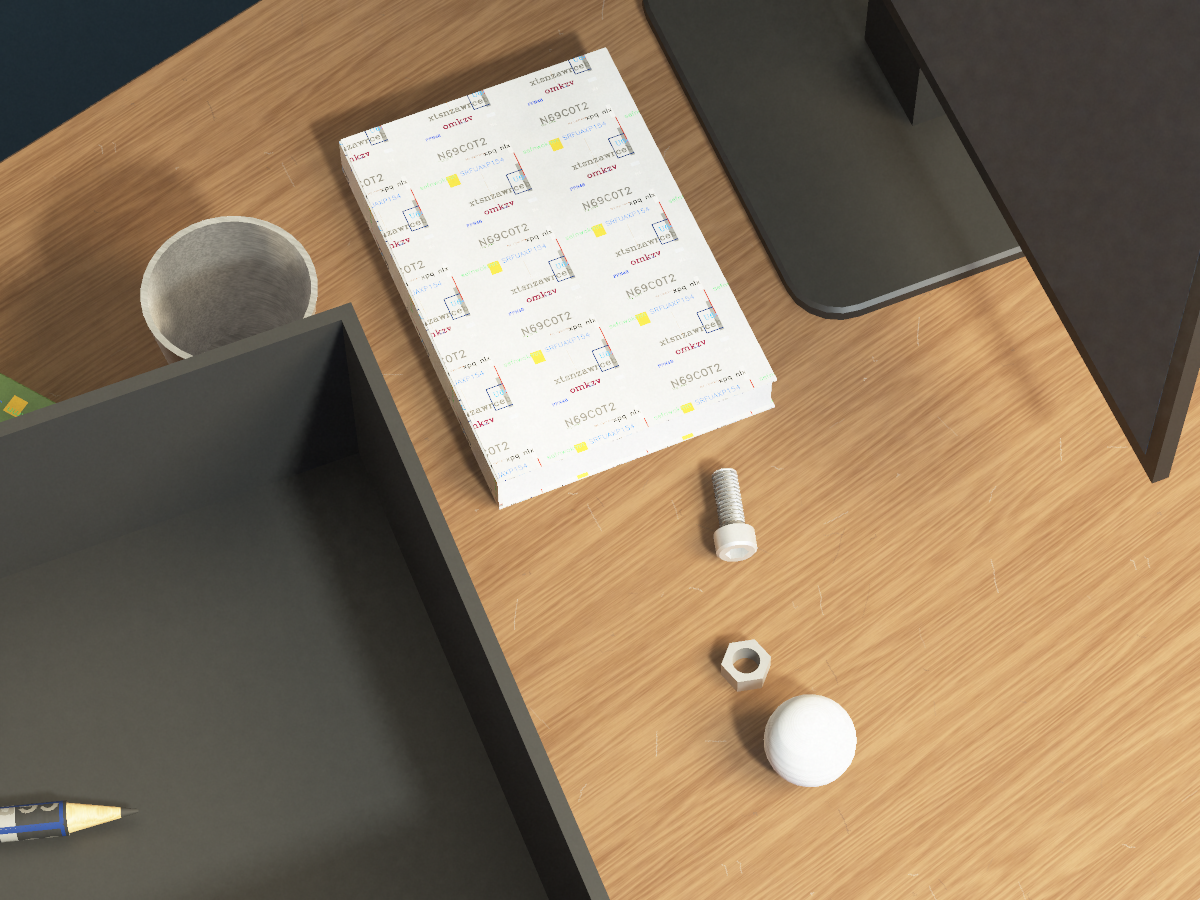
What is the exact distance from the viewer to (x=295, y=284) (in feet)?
5.236

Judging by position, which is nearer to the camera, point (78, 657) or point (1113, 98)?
point (1113, 98)

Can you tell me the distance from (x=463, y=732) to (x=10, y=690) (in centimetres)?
20.0

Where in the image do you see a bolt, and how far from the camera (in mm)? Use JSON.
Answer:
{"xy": [731, 519], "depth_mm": 1585}

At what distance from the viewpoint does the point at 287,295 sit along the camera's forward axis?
1.609m

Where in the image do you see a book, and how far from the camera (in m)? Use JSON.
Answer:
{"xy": [556, 277], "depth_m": 1.634}

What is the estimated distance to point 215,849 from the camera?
4.990 ft

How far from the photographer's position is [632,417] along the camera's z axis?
1.598m

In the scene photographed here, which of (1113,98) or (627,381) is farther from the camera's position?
(627,381)

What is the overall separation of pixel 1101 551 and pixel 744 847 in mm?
217

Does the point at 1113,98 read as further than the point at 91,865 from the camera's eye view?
No

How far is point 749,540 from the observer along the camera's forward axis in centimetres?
157.7

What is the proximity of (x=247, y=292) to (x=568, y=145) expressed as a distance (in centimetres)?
16.9

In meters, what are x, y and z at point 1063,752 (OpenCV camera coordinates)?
(0.202, 0.132, 1.545)

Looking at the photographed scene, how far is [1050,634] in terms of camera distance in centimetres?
157.2

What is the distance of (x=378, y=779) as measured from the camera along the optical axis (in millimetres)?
1537

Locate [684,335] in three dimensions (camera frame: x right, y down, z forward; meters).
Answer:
(0.039, -0.052, 1.618)

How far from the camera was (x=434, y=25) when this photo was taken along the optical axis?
1734 mm

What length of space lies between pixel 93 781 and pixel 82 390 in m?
0.198
